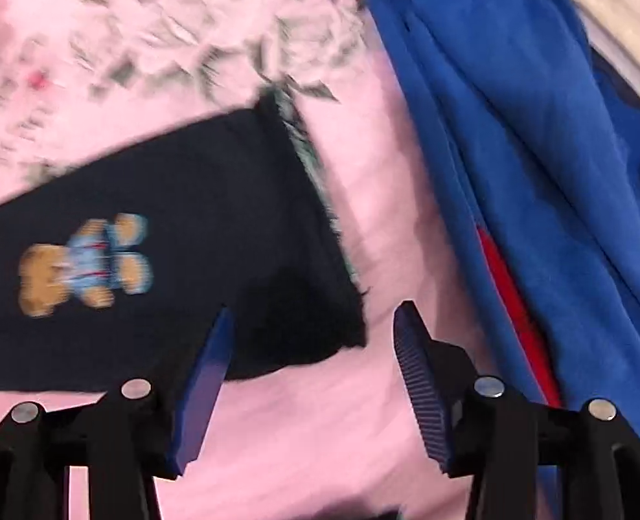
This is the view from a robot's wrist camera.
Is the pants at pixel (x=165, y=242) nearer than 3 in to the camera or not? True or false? false
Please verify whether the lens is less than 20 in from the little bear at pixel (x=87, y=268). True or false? true
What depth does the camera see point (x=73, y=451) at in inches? 2.6
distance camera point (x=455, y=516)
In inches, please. 5.3
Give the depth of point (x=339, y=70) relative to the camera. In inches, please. 7.7
